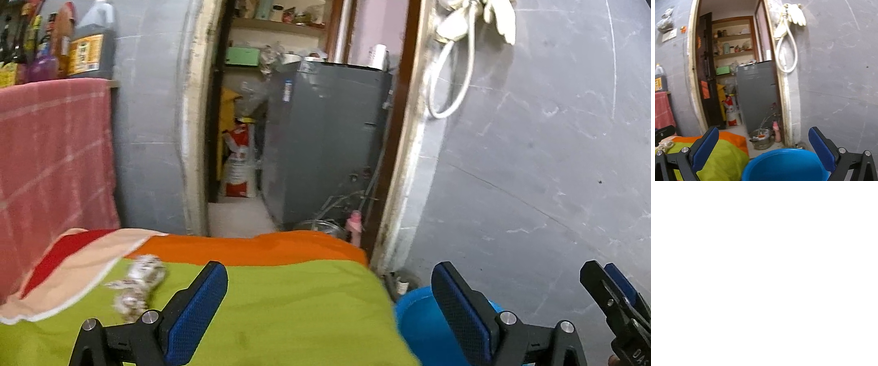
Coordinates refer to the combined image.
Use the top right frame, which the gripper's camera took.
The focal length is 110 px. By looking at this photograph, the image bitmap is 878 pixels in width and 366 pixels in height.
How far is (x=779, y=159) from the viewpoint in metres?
0.369

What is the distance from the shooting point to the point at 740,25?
1980mm

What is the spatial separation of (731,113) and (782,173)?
55.33 inches

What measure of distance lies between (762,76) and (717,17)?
175.7 cm

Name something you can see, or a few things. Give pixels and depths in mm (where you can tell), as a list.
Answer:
- crumpled wrapper (666, 144)
- metal pot (761, 139): 957 mm
- blue bucket (780, 169): 367 mm

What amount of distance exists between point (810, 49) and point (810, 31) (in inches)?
4.87

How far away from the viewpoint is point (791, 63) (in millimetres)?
846

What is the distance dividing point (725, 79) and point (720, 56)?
19.18 inches

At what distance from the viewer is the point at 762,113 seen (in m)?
1.212

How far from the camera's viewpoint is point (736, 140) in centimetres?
37.1

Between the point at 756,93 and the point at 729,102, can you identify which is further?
the point at 729,102

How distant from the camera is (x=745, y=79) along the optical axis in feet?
3.749

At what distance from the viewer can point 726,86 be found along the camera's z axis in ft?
5.626

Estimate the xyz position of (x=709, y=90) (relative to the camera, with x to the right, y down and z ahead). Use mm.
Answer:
(-850, -11, 1439)

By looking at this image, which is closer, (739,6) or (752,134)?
(752,134)

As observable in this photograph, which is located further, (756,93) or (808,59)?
(756,93)

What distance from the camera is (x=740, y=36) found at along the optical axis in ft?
6.366

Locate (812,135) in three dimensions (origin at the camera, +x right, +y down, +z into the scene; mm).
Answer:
(48, 45, 96)
